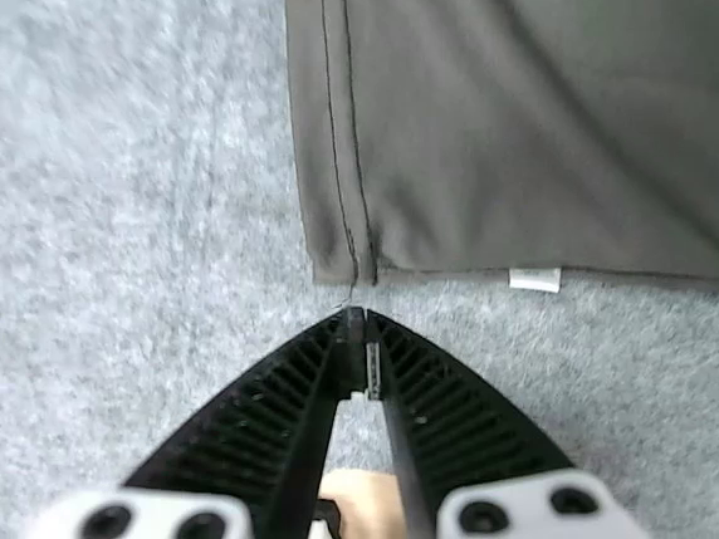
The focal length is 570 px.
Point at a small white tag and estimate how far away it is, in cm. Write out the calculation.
Pixel: (546, 280)
Opposite edges: (509, 280), (559, 280)
Size in the image = 559 − 509 = 50 px
Real size ≈ 1.7 cm
Depth = focal length × real size / size in the image = 570 × 1.7 / 50 = 19.4 cm
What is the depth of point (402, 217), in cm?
18.7
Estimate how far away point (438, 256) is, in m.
0.191
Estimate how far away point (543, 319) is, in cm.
19.7
